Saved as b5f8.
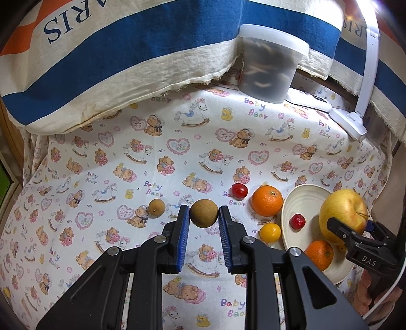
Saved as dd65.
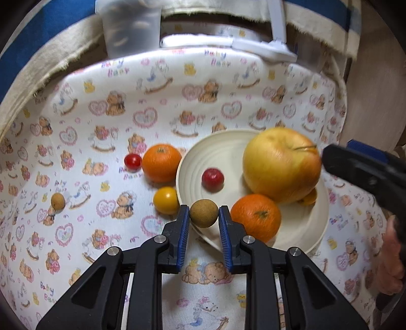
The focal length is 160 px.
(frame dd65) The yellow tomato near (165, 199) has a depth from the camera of 14.9 centimetres.
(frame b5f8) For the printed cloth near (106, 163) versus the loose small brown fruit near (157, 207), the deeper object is the printed cloth.
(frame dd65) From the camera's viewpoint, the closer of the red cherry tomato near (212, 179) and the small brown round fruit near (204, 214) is the small brown round fruit.
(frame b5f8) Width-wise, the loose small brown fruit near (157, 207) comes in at 2.4 centimetres.
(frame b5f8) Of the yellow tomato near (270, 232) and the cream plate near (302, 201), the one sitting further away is the cream plate.
